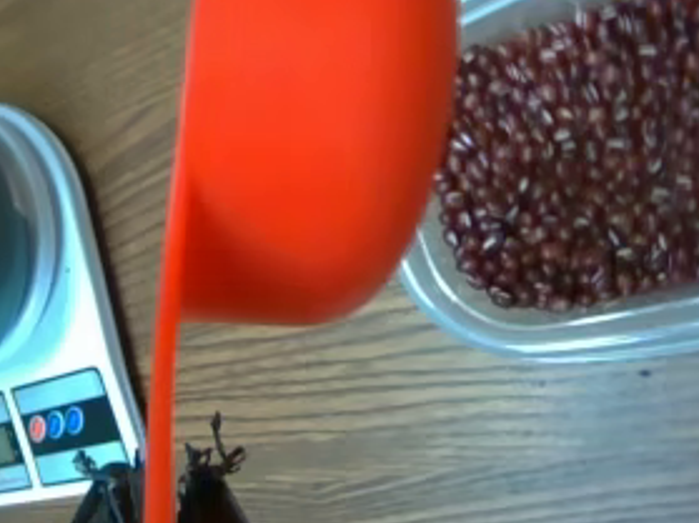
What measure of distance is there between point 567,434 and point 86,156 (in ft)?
0.859

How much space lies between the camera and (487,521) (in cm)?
33.8

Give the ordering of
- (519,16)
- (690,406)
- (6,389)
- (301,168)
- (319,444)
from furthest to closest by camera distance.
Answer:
(6,389) > (319,444) > (690,406) > (519,16) > (301,168)

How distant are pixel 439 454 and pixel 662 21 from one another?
17.9 centimetres

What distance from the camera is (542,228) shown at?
27.9cm

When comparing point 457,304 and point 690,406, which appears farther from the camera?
point 690,406

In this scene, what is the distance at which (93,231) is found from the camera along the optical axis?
413 millimetres

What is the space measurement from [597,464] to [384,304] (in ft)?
0.315

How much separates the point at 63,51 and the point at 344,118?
37.2 cm

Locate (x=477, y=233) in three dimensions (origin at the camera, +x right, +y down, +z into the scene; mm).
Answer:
(40, -10, 283)

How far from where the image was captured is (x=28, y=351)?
0.407 m

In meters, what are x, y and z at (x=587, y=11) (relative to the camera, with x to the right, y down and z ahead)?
(0.074, -0.081, 0.276)

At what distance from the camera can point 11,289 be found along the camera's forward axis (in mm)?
362

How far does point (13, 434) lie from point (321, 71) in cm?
39.2

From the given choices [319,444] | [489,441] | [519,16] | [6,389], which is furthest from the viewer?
[6,389]

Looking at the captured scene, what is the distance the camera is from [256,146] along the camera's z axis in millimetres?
91

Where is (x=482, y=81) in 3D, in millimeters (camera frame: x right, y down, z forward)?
(43, -60, 282)

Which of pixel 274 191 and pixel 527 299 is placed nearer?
pixel 274 191

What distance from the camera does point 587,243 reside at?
0.903ft

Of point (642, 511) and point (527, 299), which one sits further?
point (642, 511)

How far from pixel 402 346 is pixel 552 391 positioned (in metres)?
0.059

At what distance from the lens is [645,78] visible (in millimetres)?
276

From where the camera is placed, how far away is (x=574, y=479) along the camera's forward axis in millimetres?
323
